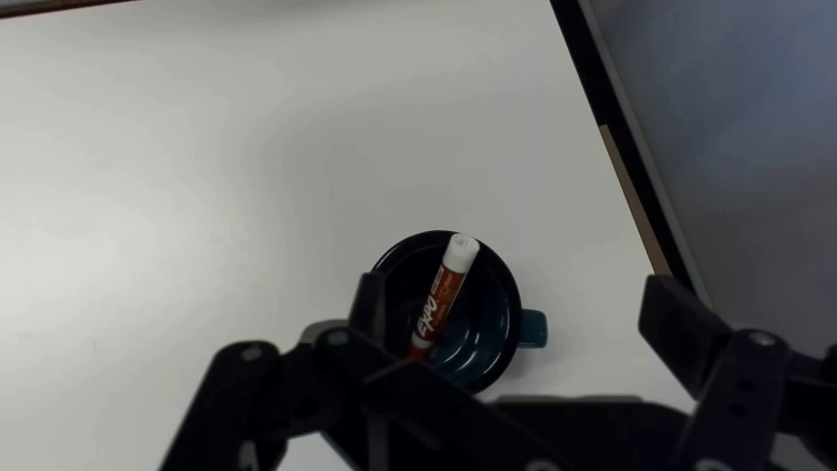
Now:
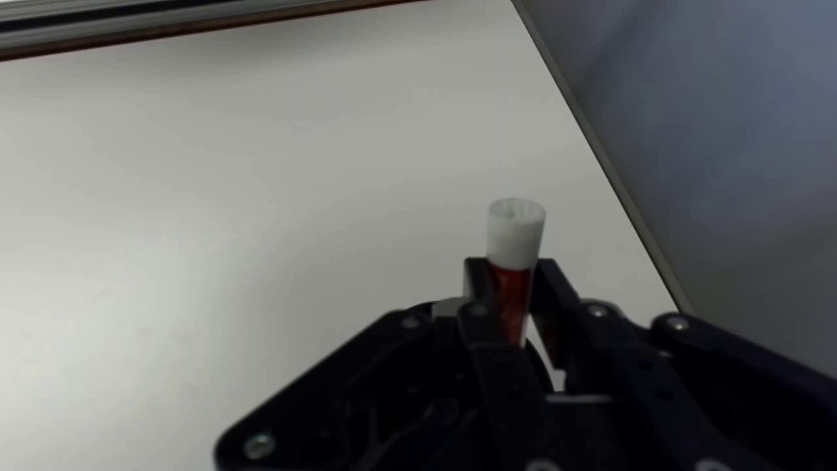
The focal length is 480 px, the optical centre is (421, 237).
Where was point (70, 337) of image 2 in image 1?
[160, 239]
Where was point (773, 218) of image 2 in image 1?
[778, 172]
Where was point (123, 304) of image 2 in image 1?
[199, 216]
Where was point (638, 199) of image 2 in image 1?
[654, 145]
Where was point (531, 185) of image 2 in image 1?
[533, 136]
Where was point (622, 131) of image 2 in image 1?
[646, 75]
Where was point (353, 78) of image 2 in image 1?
[385, 31]
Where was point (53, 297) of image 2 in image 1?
[146, 208]
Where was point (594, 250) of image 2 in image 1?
[581, 196]
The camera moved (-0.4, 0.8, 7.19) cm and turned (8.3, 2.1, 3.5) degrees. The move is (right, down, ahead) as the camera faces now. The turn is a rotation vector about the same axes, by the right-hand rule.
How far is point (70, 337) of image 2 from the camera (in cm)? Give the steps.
Match in image 1: (160, 239)
Lens distortion: small
With the camera's turn undone = (160, 239) rotated by (-8.3, -2.1, -3.5) degrees = (136, 327)
Shift in x = 136 − 70 = 66 px
Pixels from centre = 136 − 421 = -285 px
Depth = (focal length × move right − pixels from centre × move ahead) ÷ shift = (480 × (-0.4) − (-285) × 7.19) ÷ 66 = (-192 − (-2049.15)) ÷ 66 = 1857.15 ÷ 66 = 28.1 cm
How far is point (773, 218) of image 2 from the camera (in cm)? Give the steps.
Match in image 1: (778, 172)
Lens distortion: small
With the camera's turn undone = (778, 172) rotated by (-8.3, -2.1, -3.5) degrees = (745, 222)
Shift in x = 745 − 773 = -28 px
Pixels from centre = 745 − 421 = 324 px
Depth = (focal length × move right − pixels from centre × move ahead) ÷ shift = (480 × (-0.4) − 324 × 7.19) ÷ (-28) = (-192 − 2329.56) ÷ (-28) = -2521.56 ÷ (-28) = 90.1 cm
